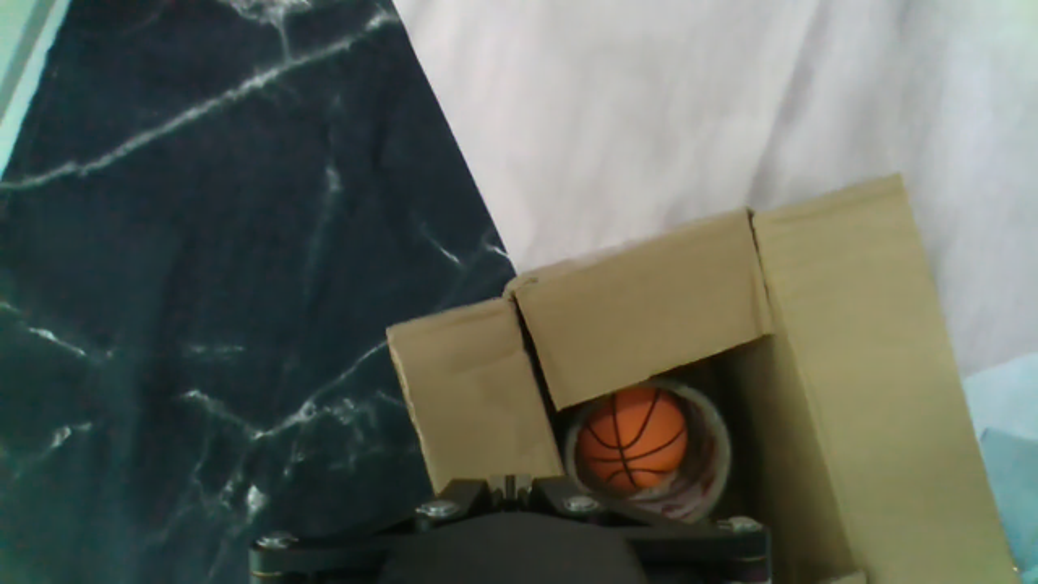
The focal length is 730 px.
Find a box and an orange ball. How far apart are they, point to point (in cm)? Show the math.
Box: at (784, 294), depth: about 30.6 cm
Orange ball: at (633, 440), depth: about 38.5 cm
Offset across the image: about 9.3 cm
Depth offset = 38.5 - 30.6 = 7.9 cm
Total distance = sqrt(offset across the image^2 + depth offset^2) = sqrt(9.3^2 + 7.9^2) = 12.2 cm
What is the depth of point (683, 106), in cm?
45.1
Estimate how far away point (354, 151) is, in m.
0.439
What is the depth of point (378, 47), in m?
0.441
